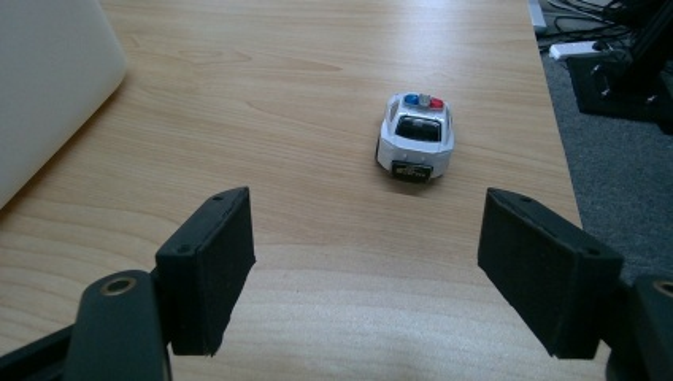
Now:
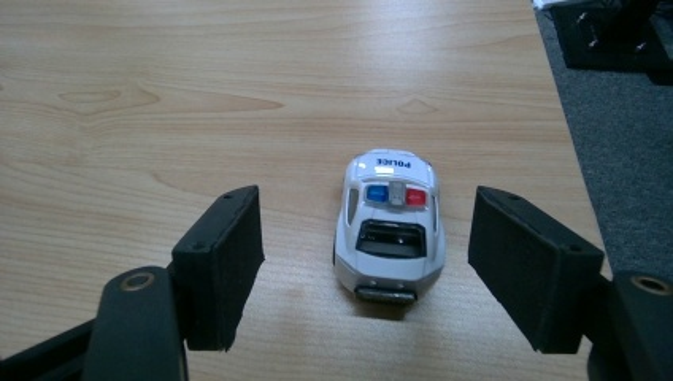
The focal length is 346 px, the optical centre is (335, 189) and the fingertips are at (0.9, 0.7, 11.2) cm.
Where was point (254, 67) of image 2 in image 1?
[321, 45]
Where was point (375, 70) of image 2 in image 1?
[410, 53]
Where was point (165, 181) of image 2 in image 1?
[256, 107]
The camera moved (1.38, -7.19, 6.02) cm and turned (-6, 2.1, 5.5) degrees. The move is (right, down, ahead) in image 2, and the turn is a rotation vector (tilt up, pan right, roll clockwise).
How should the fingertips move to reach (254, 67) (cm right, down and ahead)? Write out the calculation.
Same point in image 1: (321, 45)
Lens distortion: small
Corrected for the turn = (321, 45) rotated by (6, -2.1, -5.5) degrees = (291, 3)
Shift in y = 3 − 67 = -64 px
Pixels from centre = 3 − 189 = -186 px
Depth = (focal length × move down − pixels from centre × move ahead) / shift = (346 × (-7.19) − (-186) × 6.02) / (-64) = (-2487.74 − (-1119.72)) / (-64) = -1368.02 / (-64) = 21.4 cm
Right of the camera = (x − centre x) × depth / focal length = (254 − 335) × 21.4 / 346 = -5.0 cm
Down from the camera = (y − centre y) × depth / focal length = (67 − 189) × 21.4 / 346 = -7.5 cm
Offset = (right, down, depth) − fingertips = (-5.0, -7.5, 21.4) − (0.9, 0.7, 11.2) = (-5.9, -8.2, 10.2) cm
Between the fingers? no
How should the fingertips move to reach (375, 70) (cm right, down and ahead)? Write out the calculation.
Same point in image 1: (410, 53)
Lens distortion: small
Corrected for the turn = (410, 53) rotated by (6, -2.1, -5.5) degrees = (385, 4)
Shift in y = 4 − 70 = -66 px
Pixels from centre = 4 − 189 = -185 px
Depth = (focal length × move down − pixels from centre × move ahead) / shift = (346 × (-7.19) − (-185) × 6.02) / (-66) = (-2487.74 − (-1113.7)) / (-66) = -1374.04 / (-66) = 20.8 cm
Right of the camera = (x − centre x) × depth / focal length = (375 − 335) × 20.8 / 346 = 2.4 cm
Down from the camera = (y − centre y) × depth / focal length = (70 − 189) × 20.8 / 346 = -7.2 cm
Offset = (right, down, depth) − fingertips = (2.4, -7.2, 20.8) − (0.9, 0.7, 11.2) = (1.5, -7.9, 9.6) cm
Between the fingers? no
